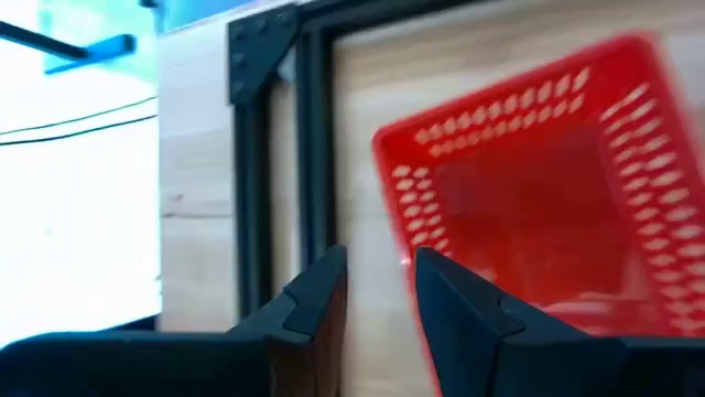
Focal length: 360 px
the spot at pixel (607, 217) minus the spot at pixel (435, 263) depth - 3.4 in
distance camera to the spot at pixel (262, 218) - 10.0 in
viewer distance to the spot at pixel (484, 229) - 8.0 in
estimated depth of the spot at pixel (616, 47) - 5.2 in
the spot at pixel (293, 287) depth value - 3.0 in
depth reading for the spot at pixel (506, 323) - 2.4 in
